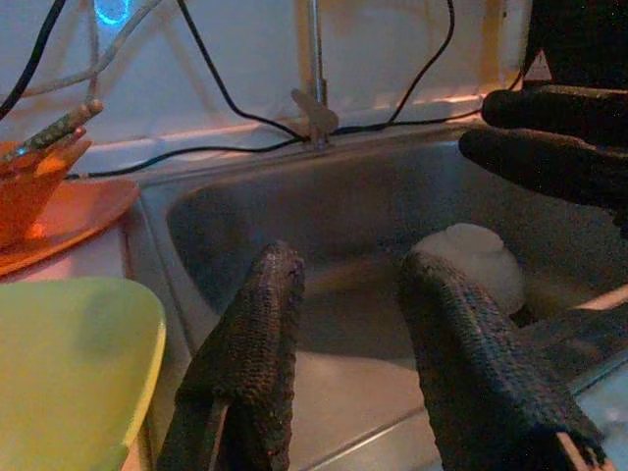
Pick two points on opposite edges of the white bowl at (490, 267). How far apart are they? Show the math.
Physical size ≈ 12.8 cm
Opposite edges: (438, 232), (524, 290)
Apparent size = √((524 − 438)² + (290 − 232)²) = 104 px
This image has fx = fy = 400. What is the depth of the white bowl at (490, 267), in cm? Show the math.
Distance from the camera = focal length × physical size / apparent size = 400 × 12.8 / 104 = 49.2 cm
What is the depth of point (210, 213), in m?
0.429
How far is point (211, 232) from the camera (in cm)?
42.6
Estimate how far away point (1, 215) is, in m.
0.257
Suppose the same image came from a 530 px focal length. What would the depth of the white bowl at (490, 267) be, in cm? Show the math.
Distance from the camera = focal length × physical size / apparent size = 530 × 12.8 / 104 = 65.2 cm
